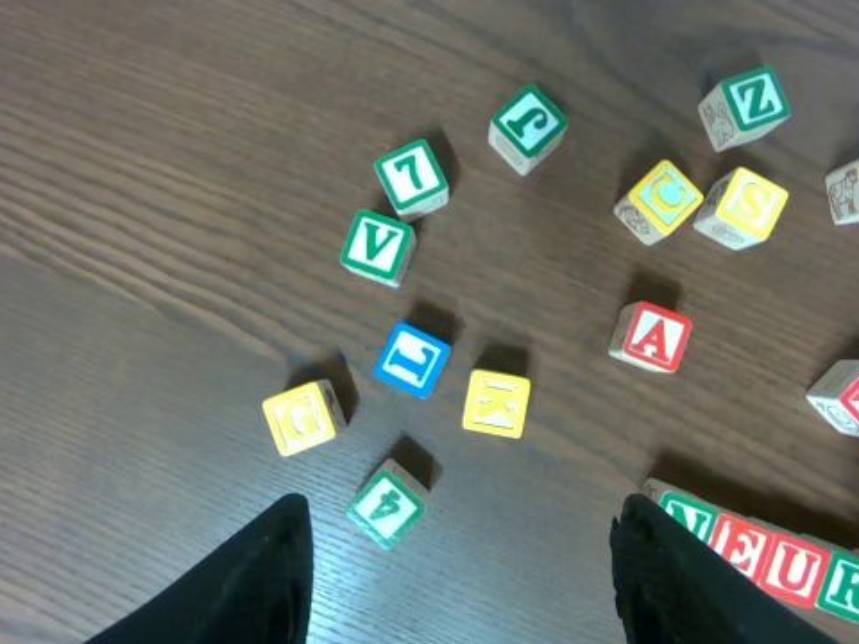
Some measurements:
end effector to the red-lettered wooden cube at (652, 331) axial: 19.3 centimetres
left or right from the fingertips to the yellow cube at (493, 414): right
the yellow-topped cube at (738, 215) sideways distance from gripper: 14.4 centimetres to the right
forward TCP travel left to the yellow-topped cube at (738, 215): 22.2 centimetres
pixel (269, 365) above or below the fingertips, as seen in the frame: above
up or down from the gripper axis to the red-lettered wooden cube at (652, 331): down
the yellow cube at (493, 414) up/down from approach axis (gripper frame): 9.8 centimetres down
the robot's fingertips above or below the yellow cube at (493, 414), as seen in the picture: below
